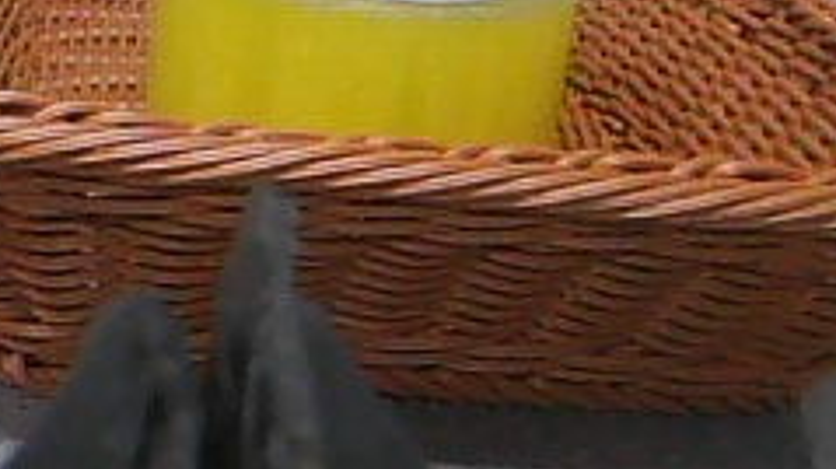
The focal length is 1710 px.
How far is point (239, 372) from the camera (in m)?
0.109
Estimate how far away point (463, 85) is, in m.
0.408
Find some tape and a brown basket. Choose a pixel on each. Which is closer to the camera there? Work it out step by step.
Tape: at (299, 19), depth ≈ 40.3 cm
Brown basket: at (771, 180), depth ≈ 31.6 cm
Depths: 31.6 < 40.3
Closer: brown basket
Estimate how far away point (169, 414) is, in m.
0.105
